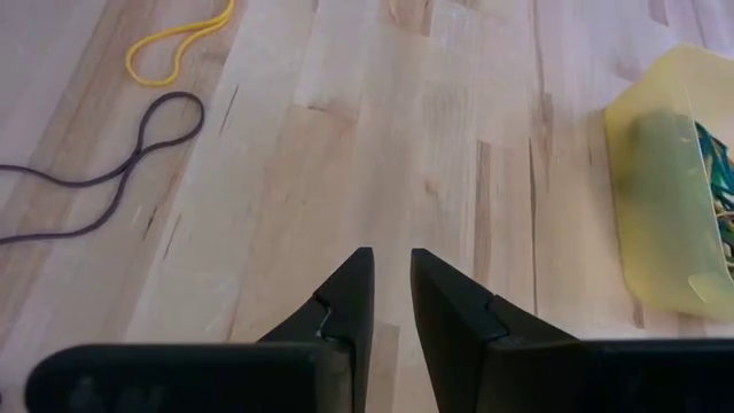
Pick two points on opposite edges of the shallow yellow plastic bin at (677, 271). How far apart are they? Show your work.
Physical size ≈ 18.0 cm
Opposite edges: (669, 52), (669, 309)
Size in pixels = 309 − 52 = 257 px
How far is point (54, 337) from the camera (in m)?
0.164
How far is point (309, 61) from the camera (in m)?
0.251
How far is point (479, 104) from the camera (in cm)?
27.9
